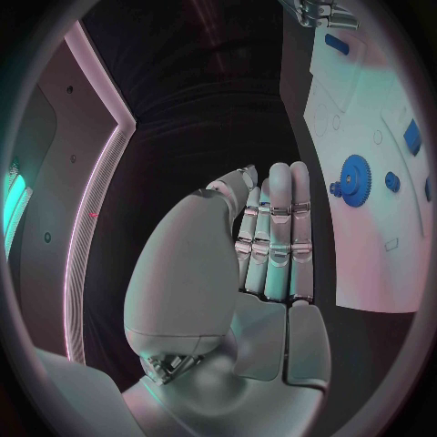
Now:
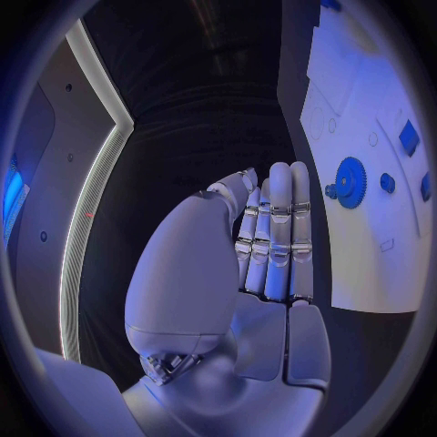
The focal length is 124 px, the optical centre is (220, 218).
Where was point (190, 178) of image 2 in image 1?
[194, 176]
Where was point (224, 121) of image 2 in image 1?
[227, 118]
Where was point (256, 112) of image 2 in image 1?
[258, 109]
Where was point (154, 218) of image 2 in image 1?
[158, 217]
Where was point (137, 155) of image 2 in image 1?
[139, 154]
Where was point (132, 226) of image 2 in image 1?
[136, 225]
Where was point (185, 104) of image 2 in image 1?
[187, 102]
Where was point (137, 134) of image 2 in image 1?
[139, 133]
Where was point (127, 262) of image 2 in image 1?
[131, 261]
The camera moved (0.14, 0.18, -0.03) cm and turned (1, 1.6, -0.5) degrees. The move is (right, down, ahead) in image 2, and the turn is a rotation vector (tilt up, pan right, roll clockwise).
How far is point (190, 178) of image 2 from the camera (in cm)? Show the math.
Same point in image 1: (194, 176)
Lens distortion: too large to triangulate
Depth ≈ 75.4 cm
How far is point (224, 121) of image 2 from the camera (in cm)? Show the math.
Same point in image 1: (227, 118)
Lens distortion: too large to triangulate
Depth ≈ 86.9 cm
